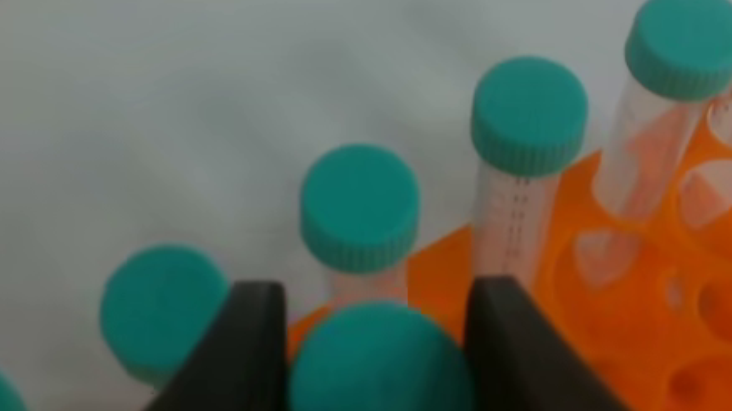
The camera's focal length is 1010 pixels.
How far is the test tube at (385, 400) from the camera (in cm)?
10.4
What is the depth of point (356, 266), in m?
0.17
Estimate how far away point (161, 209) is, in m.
0.30
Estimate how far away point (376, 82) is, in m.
0.33
